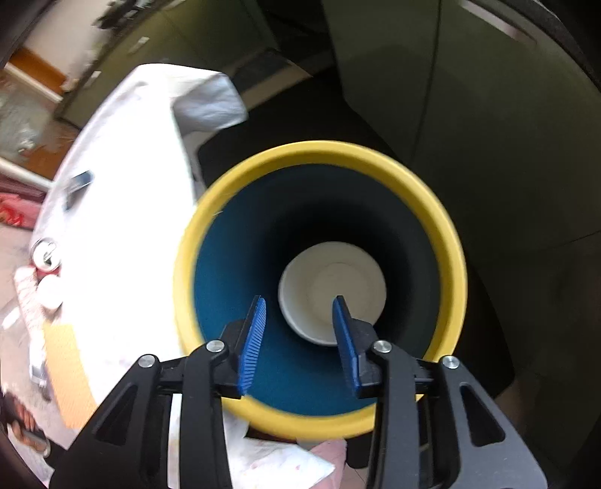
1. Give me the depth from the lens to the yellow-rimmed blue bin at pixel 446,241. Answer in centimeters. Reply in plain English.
Maybe 12.4 cm.
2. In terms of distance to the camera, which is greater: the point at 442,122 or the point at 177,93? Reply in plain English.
The point at 442,122 is the farther one.
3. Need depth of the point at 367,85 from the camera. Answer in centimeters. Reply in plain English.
55.6 cm from the camera.
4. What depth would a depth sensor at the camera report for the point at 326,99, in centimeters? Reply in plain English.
90.6 cm or so.
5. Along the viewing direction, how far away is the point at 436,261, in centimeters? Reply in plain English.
That's 13.6 cm.
